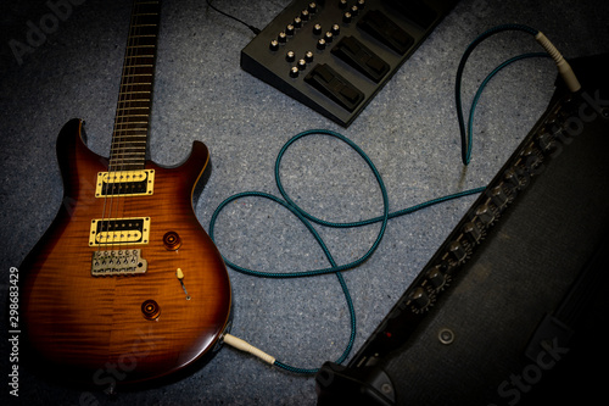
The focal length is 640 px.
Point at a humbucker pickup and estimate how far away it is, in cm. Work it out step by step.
Position in the image: (119, 231)
Edges: (89, 233), (149, 229)
Size in the image = √((149 − 89)² + (233 − 229)²) = 60 px
Actual size ≈ 8.6 cm
Depth = focal length × actual size / size in the image = 640 × 8.6 / 60 = 91.7 cm
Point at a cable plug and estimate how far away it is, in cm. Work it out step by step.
Position in the image: (559, 62)
Edges: (538, 32), (577, 90)
Size in the image = √((577 − 538)² + (90 − 32)²) = 70 px
Actual size ≈ 9.1 cm
Depth = focal length × actual size / size in the image = 640 × 9.1 / 70 = 83.2 cm
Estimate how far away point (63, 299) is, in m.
0.881
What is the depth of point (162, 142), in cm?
111.9
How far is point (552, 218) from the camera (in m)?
0.764
